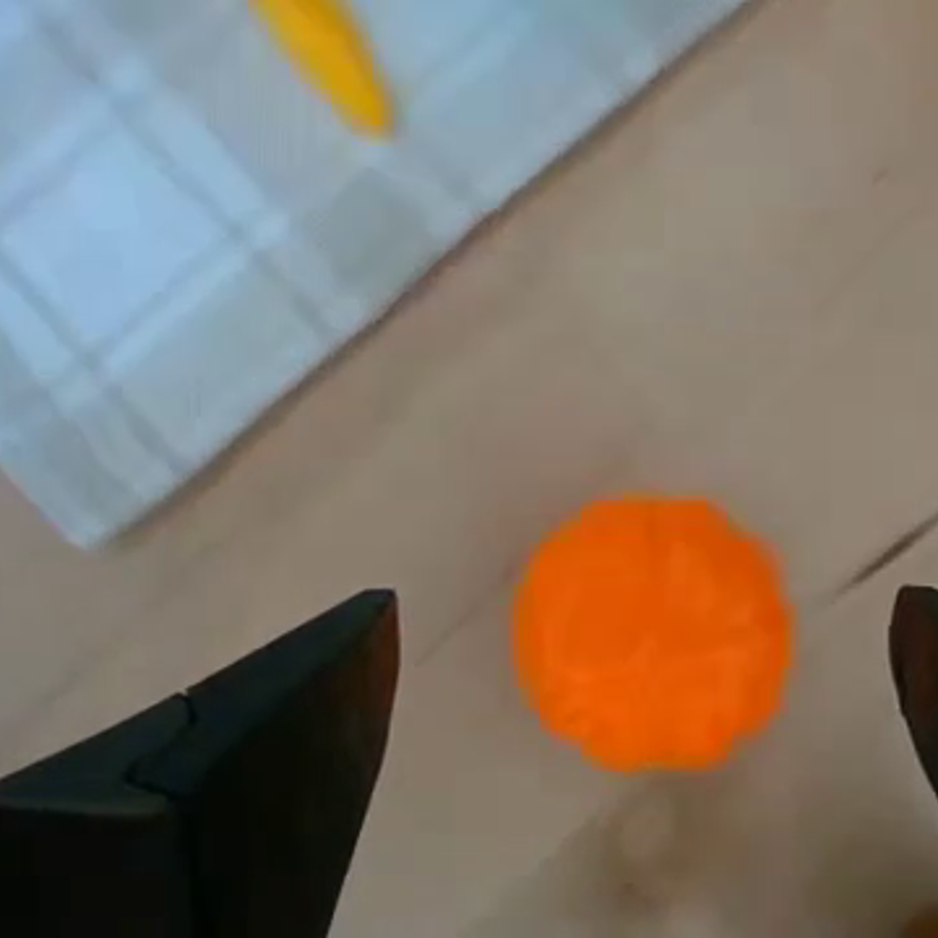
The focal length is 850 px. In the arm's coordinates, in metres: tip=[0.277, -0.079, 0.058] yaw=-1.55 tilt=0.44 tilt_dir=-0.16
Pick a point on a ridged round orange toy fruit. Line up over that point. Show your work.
Ridged round orange toy fruit: pixel (655, 629)
Where the gripper would land: (595, 608)
Error right in the image ~ 0.010 m
Error up in the image ~ -0.003 m
Image right, in the arm's axes = (cos(yaw), sin(yaw)) = (cos(-1.55), sin(-1.55)) = (0.021, -1.000)
Image up, in the arm's axes = (-sin(yaw), cos(yaw)) = (1.000, 0.021)
Move = error right * image right + error up * image up = 0.010 * (0.021, -1.000) + (-0.003) * (1.000, 0.021) = (-0.003, -0.010) m
Goal = tip + move = (0.277, -0.079) + (-0.003, -0.010) = (0.274, -0.089) m
Length of the move = sqrt((-0.003)**2 + (-0.010)**2) = 0.010 m
Lined up to begin with (within 0.02 m)? 0.010 < 0.02, so yes
